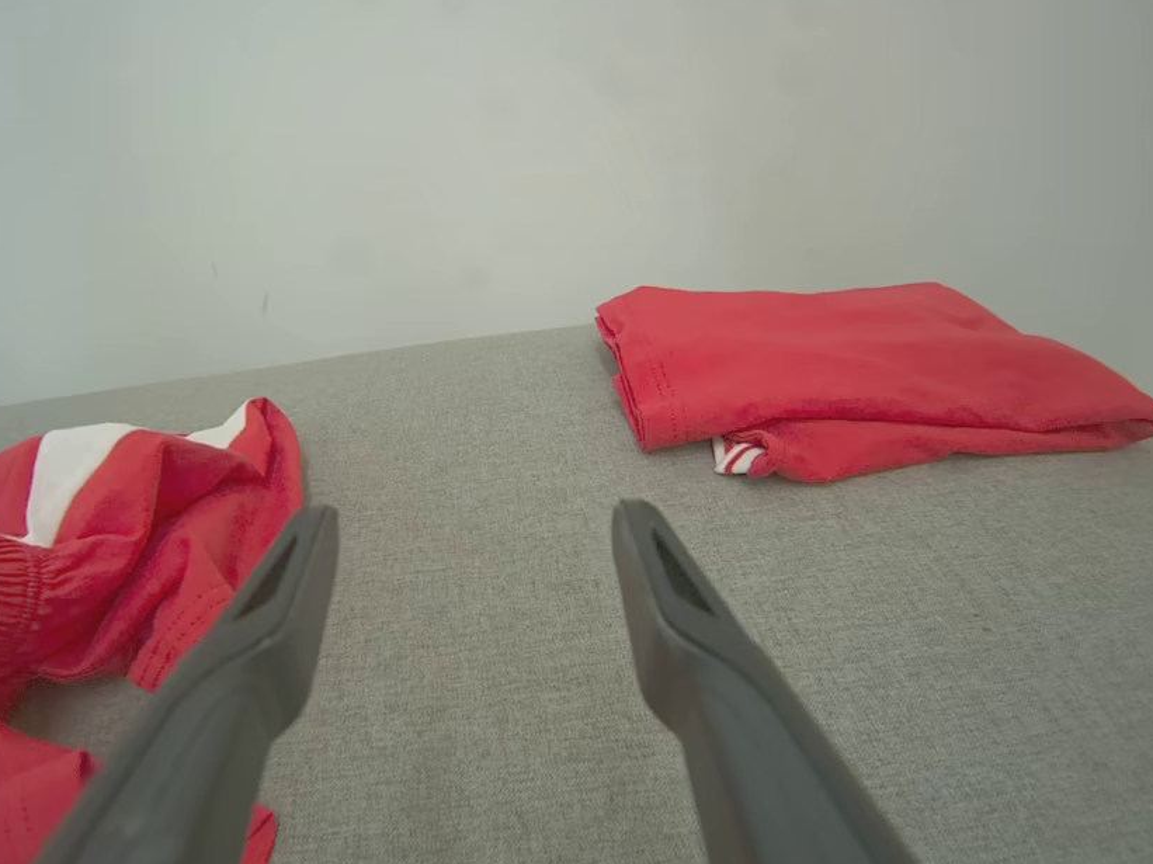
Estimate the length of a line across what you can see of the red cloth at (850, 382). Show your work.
True span ≈ 22.3 cm
Endpoints: (617, 387), (1121, 377)
Span in the image = √((1121 - 617)² + (387 - 377)²) = 504 px
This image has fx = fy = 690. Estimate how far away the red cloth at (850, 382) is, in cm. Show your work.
Distance = focal length × true span / span in the image = 690 × 22.3 / 504 = 30.5 cm
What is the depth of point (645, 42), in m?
0.517
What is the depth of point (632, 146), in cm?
55.4
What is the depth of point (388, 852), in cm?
17.9
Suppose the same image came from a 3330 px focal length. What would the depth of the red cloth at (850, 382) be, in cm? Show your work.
Distance = focal length × true span / span in the image = 3330 × 22.3 / 504 = 147.3 cm
